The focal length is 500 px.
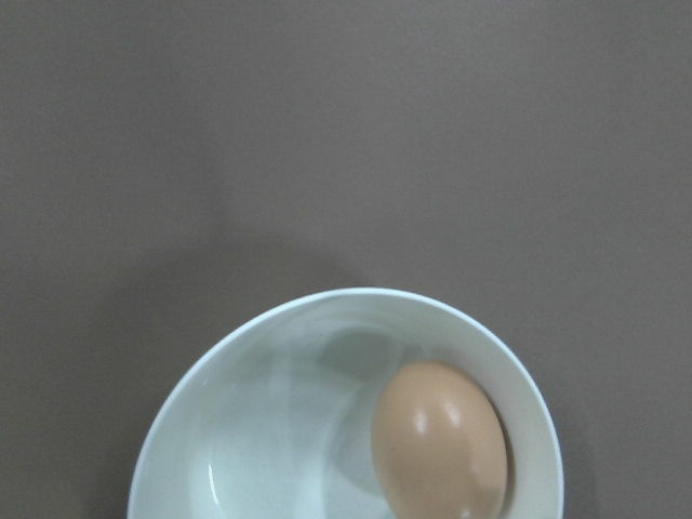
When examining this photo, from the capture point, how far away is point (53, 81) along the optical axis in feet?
0.544

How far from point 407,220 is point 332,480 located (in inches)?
3.78

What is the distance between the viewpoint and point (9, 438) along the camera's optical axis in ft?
0.529

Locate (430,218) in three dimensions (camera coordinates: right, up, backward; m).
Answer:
(0.032, 0.017, -0.191)

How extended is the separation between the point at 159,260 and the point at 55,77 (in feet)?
0.227

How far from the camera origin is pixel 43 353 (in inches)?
6.44

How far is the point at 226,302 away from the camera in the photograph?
0.176m

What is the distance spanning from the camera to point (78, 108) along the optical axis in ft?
0.549

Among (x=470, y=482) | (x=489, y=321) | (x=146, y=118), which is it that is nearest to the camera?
(x=470, y=482)

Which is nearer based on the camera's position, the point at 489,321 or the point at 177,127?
the point at 177,127

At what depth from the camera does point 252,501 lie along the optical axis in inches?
6.54

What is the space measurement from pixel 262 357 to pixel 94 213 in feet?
0.242

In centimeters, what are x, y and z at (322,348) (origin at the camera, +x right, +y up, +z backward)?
(-0.8, -2.9, -17.0)

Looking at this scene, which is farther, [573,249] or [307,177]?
[573,249]

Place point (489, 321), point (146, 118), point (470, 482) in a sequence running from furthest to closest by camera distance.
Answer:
point (489, 321), point (146, 118), point (470, 482)

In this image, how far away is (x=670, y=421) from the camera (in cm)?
21.0

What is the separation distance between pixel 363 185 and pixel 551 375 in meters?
0.106

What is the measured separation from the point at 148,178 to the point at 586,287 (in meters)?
0.172

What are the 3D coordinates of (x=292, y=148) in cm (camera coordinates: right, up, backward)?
(-1.9, 4.1, -18.1)

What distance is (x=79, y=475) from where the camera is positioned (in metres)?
0.165

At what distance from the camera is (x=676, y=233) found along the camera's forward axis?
0.699ft

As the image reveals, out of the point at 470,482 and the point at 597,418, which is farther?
the point at 597,418

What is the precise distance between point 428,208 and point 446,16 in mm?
75
